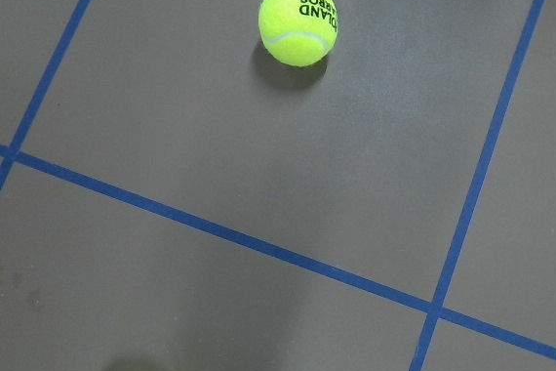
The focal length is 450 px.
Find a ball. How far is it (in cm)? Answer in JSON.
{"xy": [297, 17], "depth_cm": 35.6}
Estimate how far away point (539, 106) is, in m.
0.416
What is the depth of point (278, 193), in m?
0.403
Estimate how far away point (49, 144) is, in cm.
40.4
